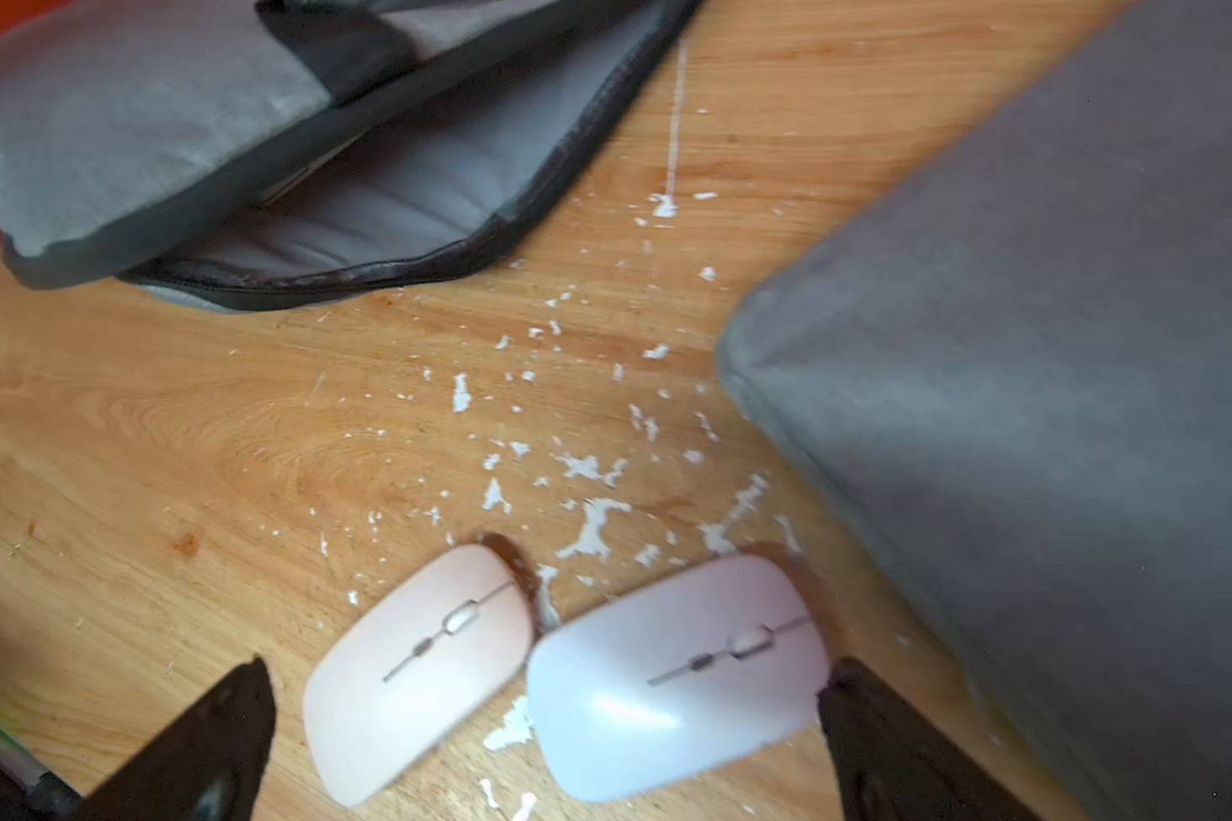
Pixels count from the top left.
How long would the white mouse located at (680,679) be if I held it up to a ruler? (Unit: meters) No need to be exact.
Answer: That's around 0.11 m.
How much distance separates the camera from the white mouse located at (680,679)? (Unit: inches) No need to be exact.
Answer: The depth is 8 in.
